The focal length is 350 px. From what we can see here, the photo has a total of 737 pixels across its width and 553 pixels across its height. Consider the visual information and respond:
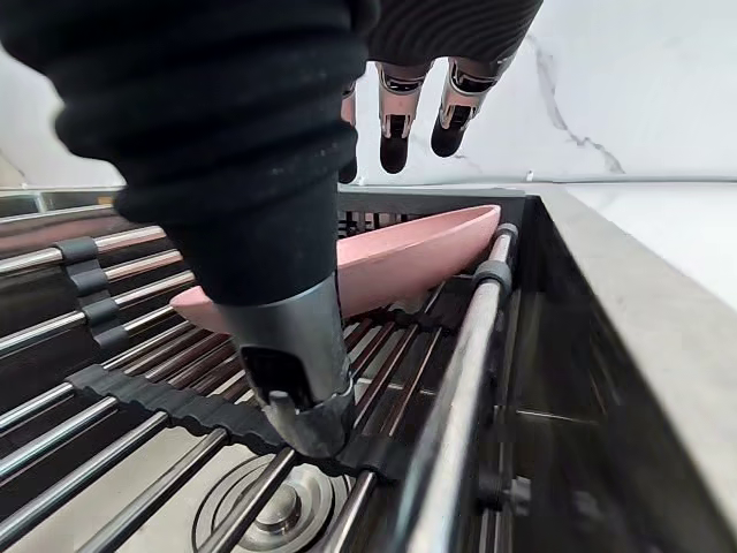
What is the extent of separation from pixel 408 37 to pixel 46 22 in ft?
0.218

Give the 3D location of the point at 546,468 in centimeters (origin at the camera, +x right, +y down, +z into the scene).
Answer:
(3.9, 3.7, 7.3)

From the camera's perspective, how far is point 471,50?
0.084m

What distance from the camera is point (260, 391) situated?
0.066m

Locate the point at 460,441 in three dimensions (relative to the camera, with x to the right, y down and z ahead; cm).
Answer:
(1.4, 2.1, 4.9)

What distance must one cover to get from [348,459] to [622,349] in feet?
0.226

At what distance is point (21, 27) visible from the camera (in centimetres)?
3.8

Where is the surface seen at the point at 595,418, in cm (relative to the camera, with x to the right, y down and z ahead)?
(4.2, 2.3, 6.2)

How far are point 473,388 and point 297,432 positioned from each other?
37 mm

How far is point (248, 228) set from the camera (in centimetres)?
4.7

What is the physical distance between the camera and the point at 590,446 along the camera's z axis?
0.064 metres

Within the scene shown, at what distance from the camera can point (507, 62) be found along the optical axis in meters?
0.112

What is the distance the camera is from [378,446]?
3.81 inches

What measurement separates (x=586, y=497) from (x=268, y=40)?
0.086 meters

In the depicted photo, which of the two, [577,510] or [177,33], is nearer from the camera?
[177,33]

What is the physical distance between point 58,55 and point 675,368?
0.086 metres

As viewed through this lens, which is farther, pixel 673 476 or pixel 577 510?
pixel 577 510

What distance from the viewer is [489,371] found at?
2.52 inches

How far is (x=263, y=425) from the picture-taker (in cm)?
12.1

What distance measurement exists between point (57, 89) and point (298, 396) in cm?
5.8
